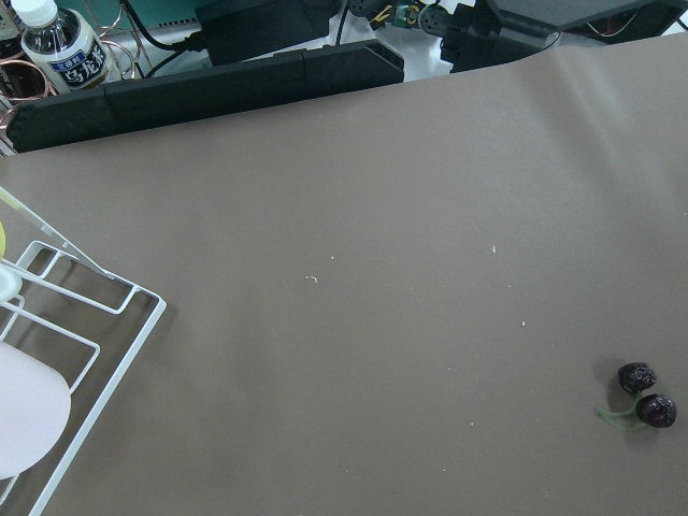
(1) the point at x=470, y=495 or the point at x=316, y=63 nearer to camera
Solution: the point at x=470, y=495
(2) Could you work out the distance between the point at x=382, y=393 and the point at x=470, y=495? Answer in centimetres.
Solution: 9.7 centimetres
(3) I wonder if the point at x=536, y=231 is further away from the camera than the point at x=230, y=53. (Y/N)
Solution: N
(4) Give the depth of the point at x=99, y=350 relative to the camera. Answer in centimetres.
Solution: 40.8 centimetres
